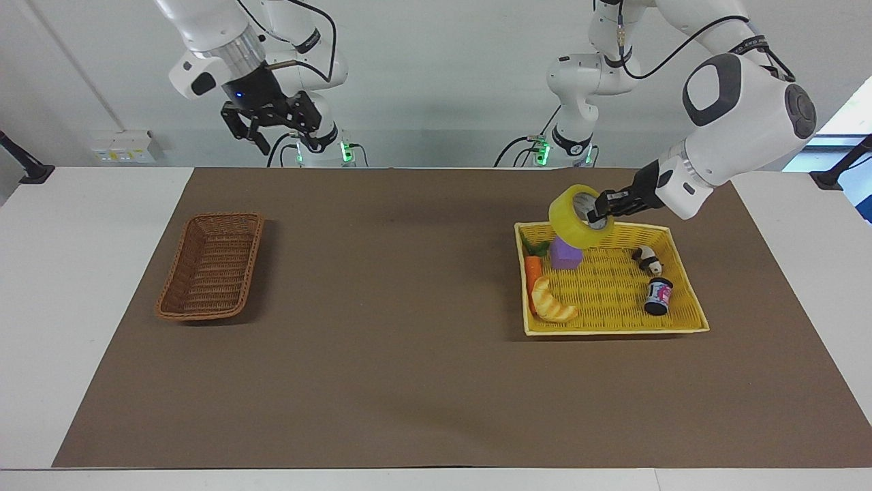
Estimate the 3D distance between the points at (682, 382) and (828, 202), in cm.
80.1
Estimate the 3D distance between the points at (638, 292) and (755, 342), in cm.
26.3
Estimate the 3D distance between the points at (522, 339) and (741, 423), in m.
0.451
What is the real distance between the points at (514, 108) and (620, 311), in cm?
115.4
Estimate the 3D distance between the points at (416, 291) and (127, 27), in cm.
149.0
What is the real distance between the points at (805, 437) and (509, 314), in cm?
61.5
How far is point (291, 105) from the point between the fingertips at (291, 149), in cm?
10.1
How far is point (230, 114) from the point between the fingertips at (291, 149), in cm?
10.7
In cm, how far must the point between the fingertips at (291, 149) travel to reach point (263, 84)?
14.6
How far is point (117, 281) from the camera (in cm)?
100.4
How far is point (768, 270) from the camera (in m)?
1.049
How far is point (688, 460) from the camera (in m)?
0.791
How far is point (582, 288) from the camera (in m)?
1.000
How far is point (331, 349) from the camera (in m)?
0.914
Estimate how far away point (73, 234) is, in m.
1.083
